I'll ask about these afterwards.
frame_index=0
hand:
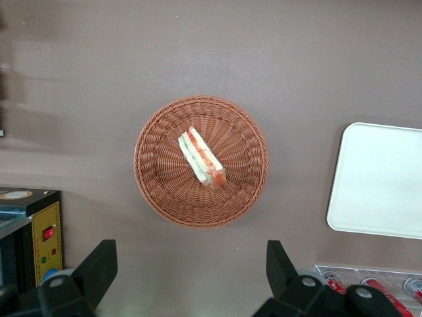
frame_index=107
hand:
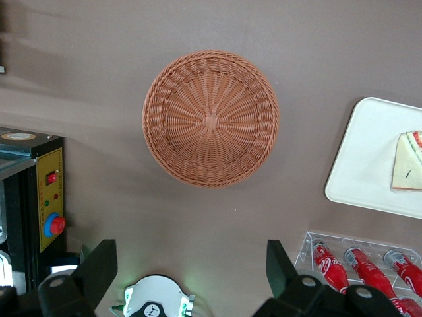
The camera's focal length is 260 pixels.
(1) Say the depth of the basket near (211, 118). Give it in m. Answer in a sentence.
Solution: In this image, the depth of the basket near (211, 118) is roughly 0.586 meters.
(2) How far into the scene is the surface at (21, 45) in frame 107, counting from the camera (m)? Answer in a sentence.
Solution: Along the camera's viewing axis, the surface at (21, 45) in frame 107 is 0.554 meters out.
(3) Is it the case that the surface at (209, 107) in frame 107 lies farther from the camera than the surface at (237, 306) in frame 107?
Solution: No
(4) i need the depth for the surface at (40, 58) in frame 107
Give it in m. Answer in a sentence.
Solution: The distance between the lens and the surface at (40, 58) in frame 107 is 0.561 meters.
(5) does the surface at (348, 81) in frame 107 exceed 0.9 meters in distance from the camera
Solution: No
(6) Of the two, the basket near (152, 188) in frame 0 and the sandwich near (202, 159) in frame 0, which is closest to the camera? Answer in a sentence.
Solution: In the depth comparison of the basket near (152, 188) in frame 0 and the sandwich near (202, 159) in frame 0, the closer one is the sandwich.
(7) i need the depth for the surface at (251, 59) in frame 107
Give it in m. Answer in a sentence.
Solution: Looking through the camera, the surface at (251, 59) in frame 107 is about 0.561 meters away.
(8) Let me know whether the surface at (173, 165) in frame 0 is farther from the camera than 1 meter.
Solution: No
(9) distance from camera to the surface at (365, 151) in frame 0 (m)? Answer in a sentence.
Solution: The scene depth at the surface at (365, 151) in frame 0 is 0.599 meters.
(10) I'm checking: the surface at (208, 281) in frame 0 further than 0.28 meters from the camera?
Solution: Yes
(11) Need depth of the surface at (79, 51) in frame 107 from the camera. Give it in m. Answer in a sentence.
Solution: Along the camera's viewing axis, the surface at (79, 51) in frame 107 is 0.556 meters out.
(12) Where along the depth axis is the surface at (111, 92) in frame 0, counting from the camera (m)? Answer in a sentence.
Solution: The camera sees the surface at (111, 92) in frame 0 at a depth of 0.583 meters.
